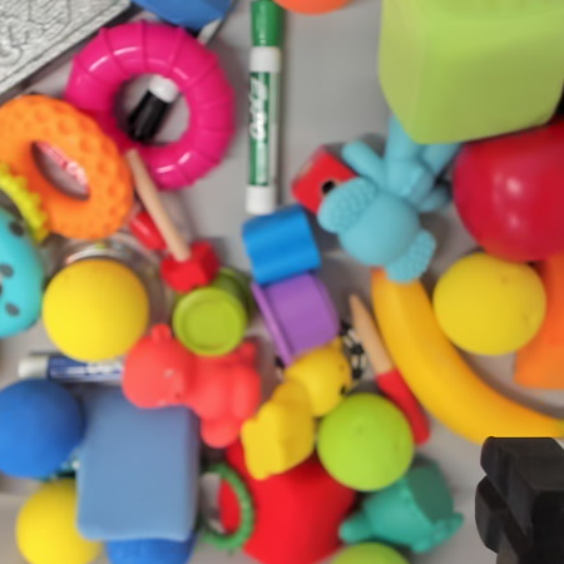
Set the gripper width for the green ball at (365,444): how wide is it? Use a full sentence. The true width of the green ball at (365,444) is 6.0 cm.
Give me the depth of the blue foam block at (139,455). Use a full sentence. The range from the camera to the blue foam block at (139,455) is 41.1 cm.
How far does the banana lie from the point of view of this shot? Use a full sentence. The banana is at a depth of 39.9 cm.
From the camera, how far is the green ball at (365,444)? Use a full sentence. Seen from the camera, the green ball at (365,444) lies at a depth of 39.2 cm.
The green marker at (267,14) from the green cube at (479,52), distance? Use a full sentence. Measured in 3D, the distance from the green marker at (267,14) to the green cube at (479,52) is 11.9 cm.
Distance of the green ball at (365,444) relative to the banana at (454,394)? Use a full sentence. The estimated distance from the green ball at (365,444) to the banana at (454,394) is 6.5 cm.
